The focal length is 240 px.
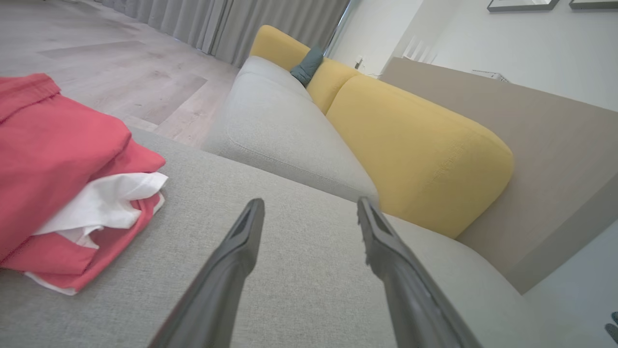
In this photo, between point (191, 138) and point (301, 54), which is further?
point (301, 54)

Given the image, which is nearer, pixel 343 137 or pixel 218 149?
pixel 218 149

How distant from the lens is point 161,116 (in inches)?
47.54

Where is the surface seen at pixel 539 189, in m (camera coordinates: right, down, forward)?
(0.721, 0.017, 0.712)

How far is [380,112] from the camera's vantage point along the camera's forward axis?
1061 millimetres

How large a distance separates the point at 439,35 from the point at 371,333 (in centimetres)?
215.9

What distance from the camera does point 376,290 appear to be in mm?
315

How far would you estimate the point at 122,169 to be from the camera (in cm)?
22.4

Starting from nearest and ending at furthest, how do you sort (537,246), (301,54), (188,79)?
(537,246) < (188,79) < (301,54)

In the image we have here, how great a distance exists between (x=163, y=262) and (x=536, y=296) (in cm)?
117.9

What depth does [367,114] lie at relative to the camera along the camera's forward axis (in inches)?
45.83

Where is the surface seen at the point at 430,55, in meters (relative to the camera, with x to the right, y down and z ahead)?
(0.931, -0.988, 1.772)

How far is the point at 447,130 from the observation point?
0.722 m

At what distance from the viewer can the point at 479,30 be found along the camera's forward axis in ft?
4.714

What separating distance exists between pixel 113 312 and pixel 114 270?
0.036 meters

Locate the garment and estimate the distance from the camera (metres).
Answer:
[52,168], 0.161 metres

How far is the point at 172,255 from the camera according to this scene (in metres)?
0.225

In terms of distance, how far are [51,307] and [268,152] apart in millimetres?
511
